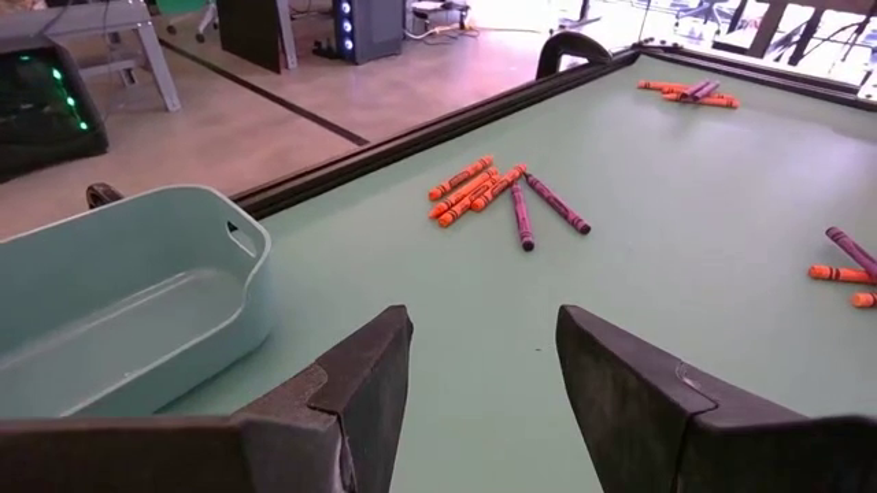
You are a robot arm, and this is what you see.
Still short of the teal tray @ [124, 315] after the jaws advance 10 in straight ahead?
No
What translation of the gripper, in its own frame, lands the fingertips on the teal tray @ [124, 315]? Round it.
20 cm to the left, 7 cm down, 13 cm forward
